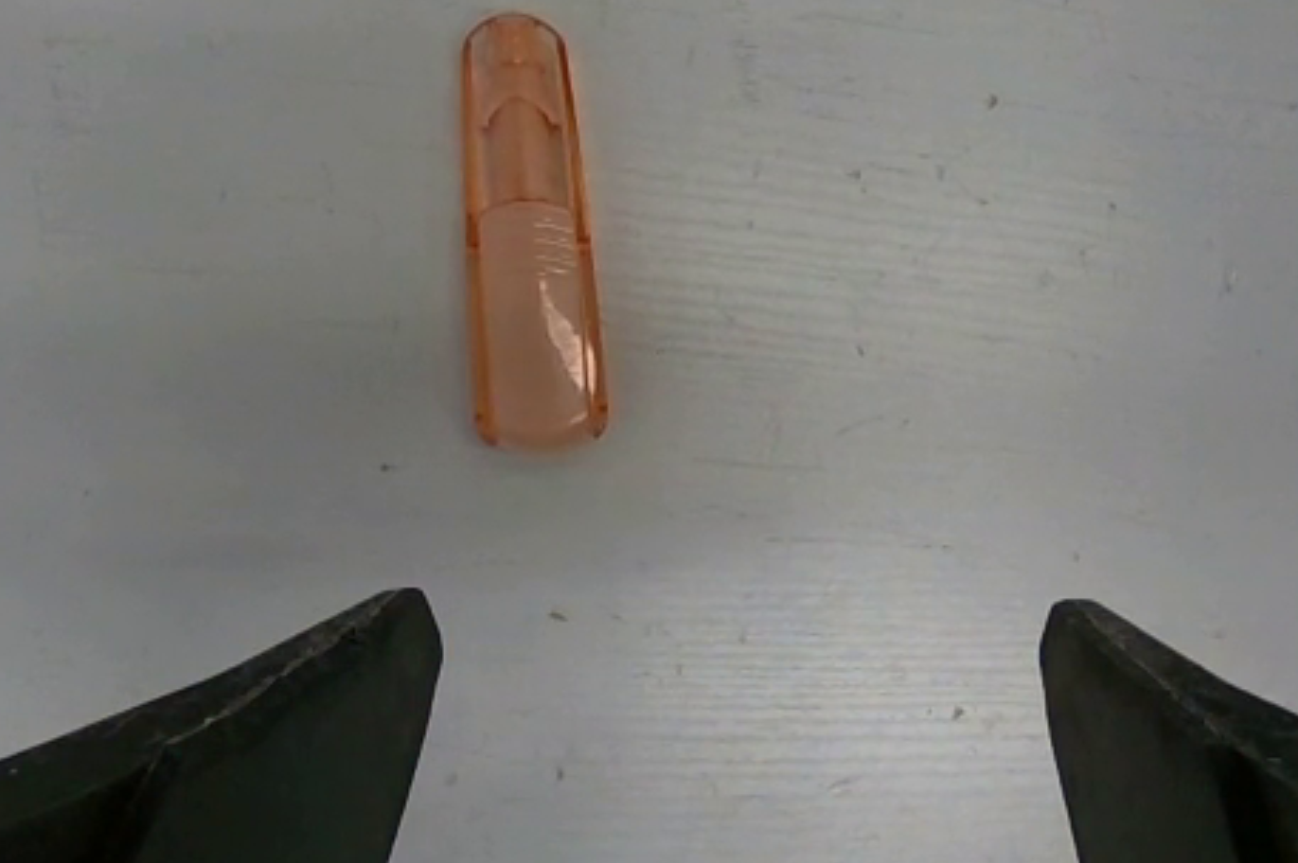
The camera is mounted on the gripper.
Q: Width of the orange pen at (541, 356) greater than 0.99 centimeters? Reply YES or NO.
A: YES
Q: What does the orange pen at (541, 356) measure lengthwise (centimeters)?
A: 8.5
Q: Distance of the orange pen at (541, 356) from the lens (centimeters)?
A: 22.1
